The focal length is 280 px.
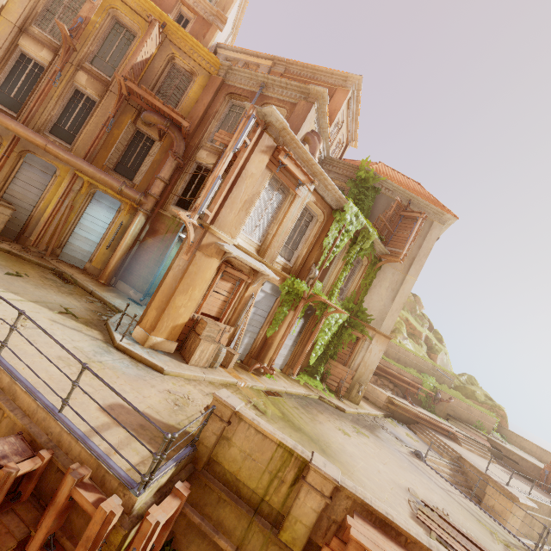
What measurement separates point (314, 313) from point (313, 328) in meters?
0.80

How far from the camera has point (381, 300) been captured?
17.1 m

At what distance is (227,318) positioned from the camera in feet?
37.3

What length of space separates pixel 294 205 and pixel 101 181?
358 inches

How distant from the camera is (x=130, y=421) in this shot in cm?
566

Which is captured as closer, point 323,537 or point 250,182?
point 323,537

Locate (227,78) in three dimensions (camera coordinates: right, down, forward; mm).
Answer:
(-2551, -10505, 14711)

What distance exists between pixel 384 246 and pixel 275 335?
8420mm

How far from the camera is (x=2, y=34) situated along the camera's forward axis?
1171 cm

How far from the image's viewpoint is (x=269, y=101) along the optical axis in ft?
45.6

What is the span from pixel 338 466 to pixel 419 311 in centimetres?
3167

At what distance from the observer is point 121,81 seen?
39.7ft

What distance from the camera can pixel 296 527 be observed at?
5.16 meters

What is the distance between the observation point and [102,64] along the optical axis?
44.0 ft

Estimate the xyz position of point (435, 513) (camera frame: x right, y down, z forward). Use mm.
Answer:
(4896, 7297, 8445)

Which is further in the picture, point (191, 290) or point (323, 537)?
point (191, 290)

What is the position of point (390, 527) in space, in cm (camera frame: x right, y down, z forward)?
(205, 448, 490)

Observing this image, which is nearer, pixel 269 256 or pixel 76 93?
pixel 269 256

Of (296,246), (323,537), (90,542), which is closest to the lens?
(90,542)

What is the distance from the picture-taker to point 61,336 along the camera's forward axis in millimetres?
7410

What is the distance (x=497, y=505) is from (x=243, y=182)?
751 inches

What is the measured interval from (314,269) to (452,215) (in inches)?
411

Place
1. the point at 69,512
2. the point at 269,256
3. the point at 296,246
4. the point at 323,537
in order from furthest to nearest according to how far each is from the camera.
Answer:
the point at 296,246 → the point at 269,256 → the point at 323,537 → the point at 69,512
